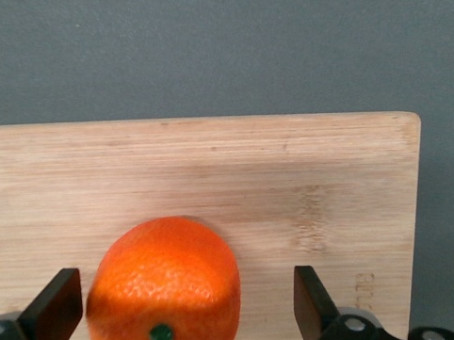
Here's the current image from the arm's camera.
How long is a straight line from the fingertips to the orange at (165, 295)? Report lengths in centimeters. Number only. 2.8
